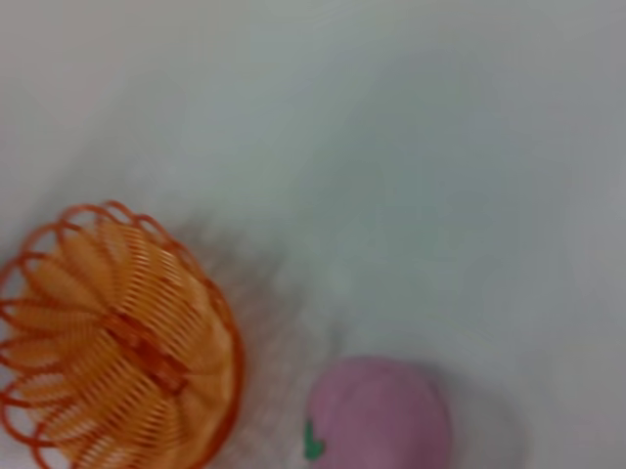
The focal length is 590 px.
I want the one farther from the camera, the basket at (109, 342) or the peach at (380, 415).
the basket
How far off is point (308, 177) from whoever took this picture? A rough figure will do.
approximately 34 cm
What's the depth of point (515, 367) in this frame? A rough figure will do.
approximately 25 cm
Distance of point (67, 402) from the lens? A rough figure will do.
approximately 32 cm
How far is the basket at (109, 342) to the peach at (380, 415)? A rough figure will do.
approximately 18 cm
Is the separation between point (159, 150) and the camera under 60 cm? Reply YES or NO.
YES
